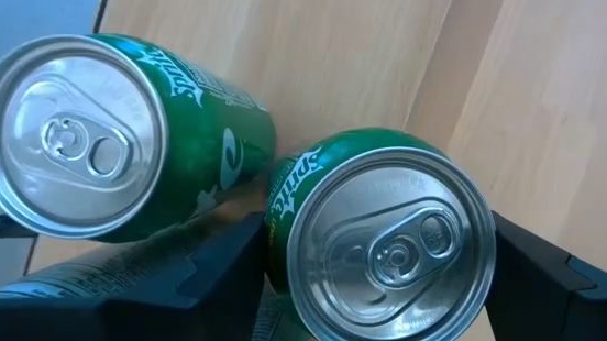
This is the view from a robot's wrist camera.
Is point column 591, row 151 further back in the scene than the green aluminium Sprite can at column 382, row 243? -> yes
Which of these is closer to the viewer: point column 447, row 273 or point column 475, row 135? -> The closer one is point column 447, row 273.
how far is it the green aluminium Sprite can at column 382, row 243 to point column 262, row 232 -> It comes to 3.2 centimetres.
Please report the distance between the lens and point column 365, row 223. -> Estimated at 8.3 centimetres.
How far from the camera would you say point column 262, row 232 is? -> Approximately 9.6 centimetres.
